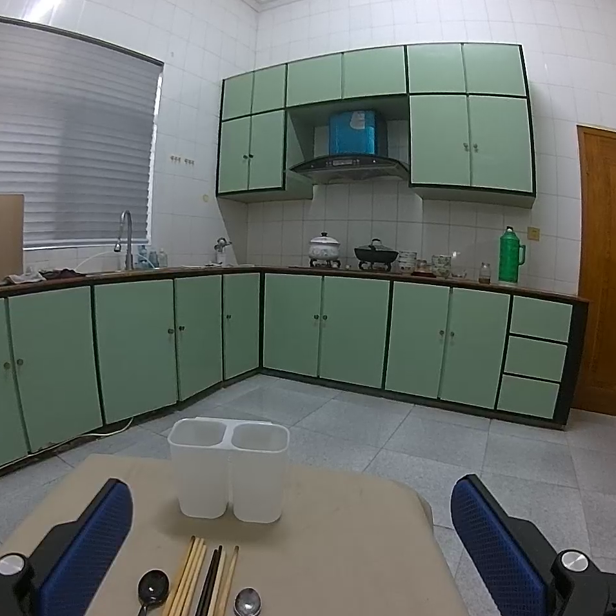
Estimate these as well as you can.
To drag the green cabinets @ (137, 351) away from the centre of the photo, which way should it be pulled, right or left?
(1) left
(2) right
1
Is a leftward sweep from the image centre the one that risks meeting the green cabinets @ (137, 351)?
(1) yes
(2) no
1
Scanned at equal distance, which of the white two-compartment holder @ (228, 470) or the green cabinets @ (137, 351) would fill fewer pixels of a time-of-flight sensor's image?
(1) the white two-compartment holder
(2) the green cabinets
1
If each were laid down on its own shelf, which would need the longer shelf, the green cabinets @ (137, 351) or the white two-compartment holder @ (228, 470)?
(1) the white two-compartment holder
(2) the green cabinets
2
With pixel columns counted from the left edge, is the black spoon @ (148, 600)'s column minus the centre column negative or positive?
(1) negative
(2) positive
1
